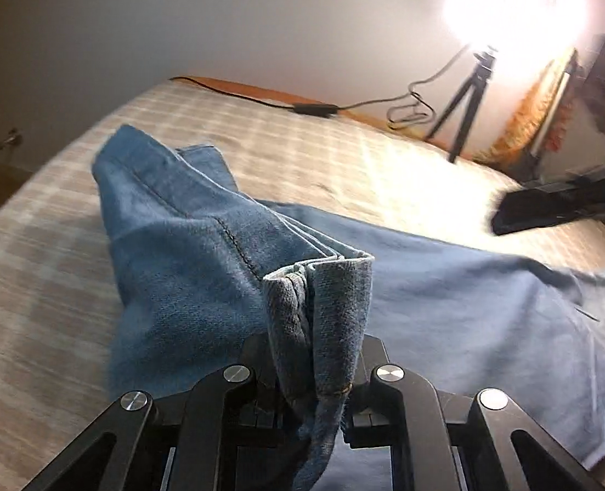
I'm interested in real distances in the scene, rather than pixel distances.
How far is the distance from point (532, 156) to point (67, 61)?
95.3cm

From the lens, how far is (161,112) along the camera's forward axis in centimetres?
34.0

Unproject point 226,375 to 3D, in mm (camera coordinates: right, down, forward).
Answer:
(-20, 34, 82)

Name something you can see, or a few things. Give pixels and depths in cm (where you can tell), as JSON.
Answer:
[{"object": "beige checked cover", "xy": [18, 297]}, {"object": "small tripod", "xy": [480, 77], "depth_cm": 45.6}]

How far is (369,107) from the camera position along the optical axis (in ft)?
1.761

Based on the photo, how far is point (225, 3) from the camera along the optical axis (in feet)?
1.413

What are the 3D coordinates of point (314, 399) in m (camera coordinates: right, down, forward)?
(0.003, 0.040, 0.082)

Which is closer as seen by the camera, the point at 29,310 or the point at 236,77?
the point at 29,310

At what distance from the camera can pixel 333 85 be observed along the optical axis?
0.525 metres

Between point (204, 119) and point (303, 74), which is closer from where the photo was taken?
point (204, 119)

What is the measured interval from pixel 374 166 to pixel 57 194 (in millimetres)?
324

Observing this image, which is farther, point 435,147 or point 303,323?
point 435,147

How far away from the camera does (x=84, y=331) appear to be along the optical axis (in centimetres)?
13.4

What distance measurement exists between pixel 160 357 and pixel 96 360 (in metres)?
0.037

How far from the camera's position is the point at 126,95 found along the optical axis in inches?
20.78

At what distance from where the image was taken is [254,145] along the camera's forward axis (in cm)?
33.1

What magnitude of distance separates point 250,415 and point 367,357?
3.8cm

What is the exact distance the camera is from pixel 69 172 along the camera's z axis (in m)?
0.214
